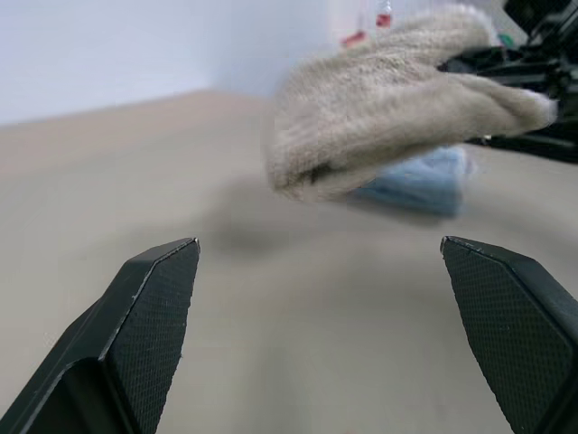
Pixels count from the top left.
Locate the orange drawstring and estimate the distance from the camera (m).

Can't see any orange drawstring.

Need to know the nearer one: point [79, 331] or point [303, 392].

point [79, 331]

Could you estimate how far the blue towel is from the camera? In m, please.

0.35

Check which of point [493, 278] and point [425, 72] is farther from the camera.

point [425, 72]

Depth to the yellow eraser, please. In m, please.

Not in frame.

